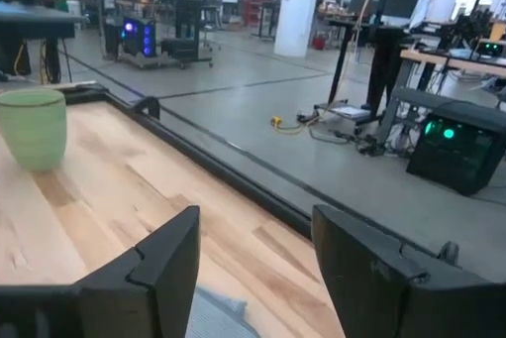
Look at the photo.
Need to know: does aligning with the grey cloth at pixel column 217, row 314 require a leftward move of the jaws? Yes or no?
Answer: yes
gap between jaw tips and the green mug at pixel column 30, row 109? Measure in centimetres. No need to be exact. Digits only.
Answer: 42
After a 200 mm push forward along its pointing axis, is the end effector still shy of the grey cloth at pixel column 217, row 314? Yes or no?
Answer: no
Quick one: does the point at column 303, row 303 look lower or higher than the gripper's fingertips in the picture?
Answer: lower
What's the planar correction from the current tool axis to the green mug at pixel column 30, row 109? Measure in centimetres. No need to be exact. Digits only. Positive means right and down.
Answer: -27, 3
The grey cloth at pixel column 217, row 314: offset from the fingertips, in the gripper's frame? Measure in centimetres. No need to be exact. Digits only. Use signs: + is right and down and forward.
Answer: -2, 16, 11
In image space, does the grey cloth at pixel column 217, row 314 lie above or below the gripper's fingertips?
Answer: below
